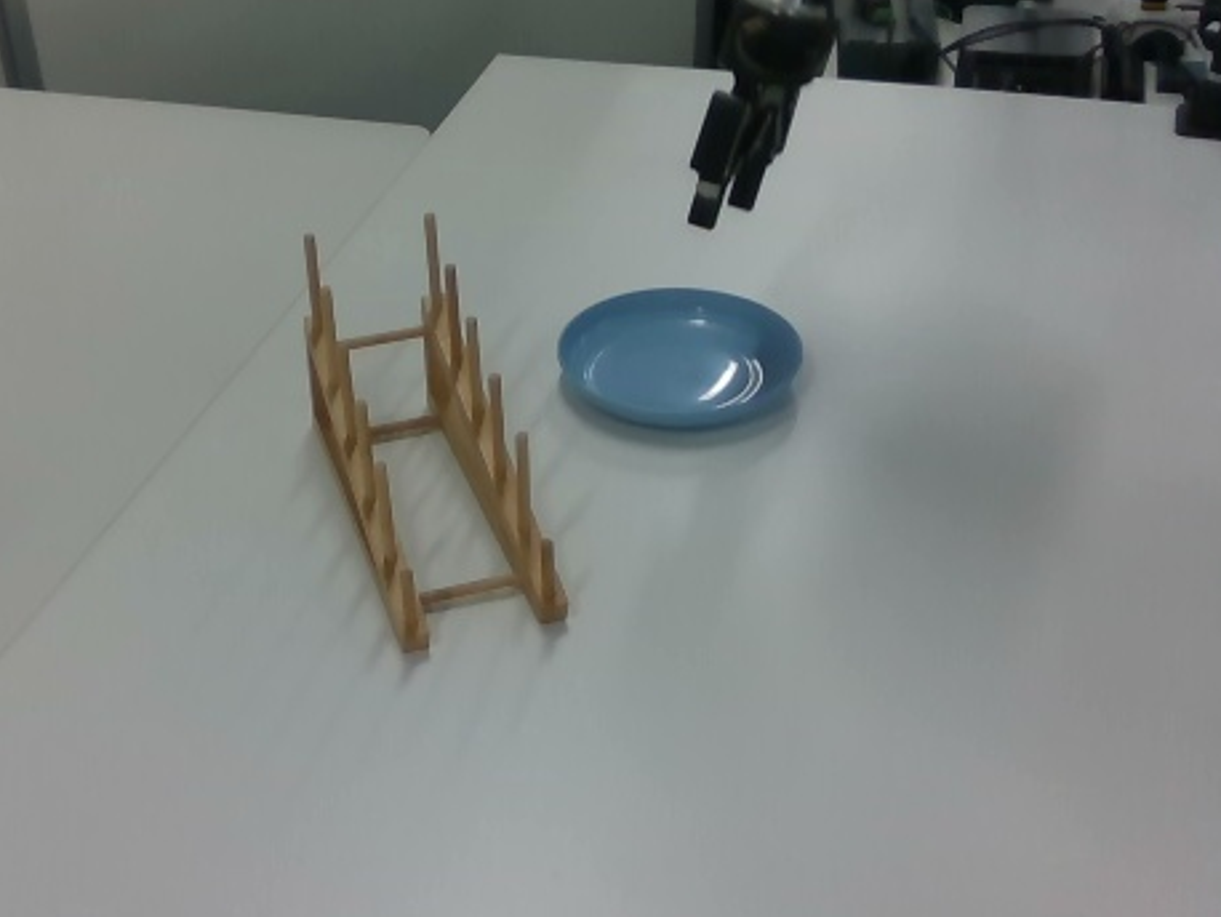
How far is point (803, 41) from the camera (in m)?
1.203
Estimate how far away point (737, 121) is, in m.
1.200
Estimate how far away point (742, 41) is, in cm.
121.5
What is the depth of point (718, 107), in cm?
120.5
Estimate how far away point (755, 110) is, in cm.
122.7
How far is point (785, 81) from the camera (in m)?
1.214
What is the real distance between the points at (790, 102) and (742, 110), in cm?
12.5
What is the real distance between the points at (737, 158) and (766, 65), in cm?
7.1
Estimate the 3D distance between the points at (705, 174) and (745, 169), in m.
0.115
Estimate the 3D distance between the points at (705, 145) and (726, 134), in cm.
1.8
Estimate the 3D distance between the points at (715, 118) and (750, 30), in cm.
7.0
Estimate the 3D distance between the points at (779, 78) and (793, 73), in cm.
1.1
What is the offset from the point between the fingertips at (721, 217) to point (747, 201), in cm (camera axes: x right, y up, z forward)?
2.8, 1.8, 3.0
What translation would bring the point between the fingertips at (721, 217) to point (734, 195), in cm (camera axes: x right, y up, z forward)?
1.8, 2.3, 3.4
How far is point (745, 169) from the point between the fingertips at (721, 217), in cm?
5.4
